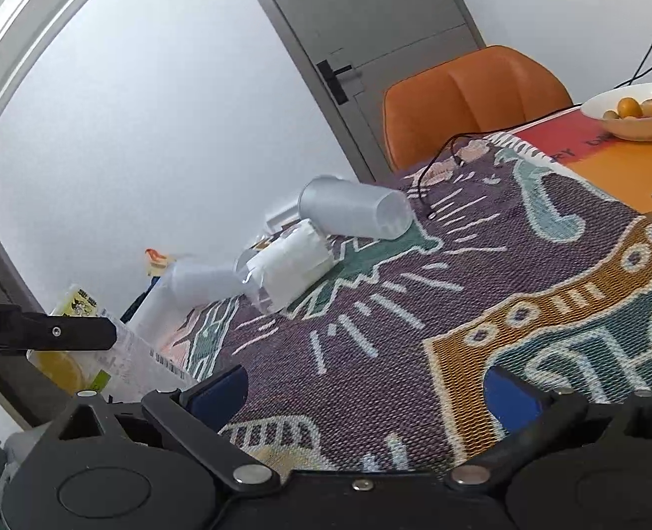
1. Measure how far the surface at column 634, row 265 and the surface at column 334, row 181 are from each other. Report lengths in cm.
around 36.0 cm
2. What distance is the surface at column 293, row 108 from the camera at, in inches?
around 64.5 in
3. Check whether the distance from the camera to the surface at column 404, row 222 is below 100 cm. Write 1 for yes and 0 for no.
1
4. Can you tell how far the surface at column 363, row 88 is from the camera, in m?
around 1.568 m
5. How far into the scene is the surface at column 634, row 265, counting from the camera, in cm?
around 16.2 cm
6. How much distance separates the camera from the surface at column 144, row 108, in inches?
around 65.2 in
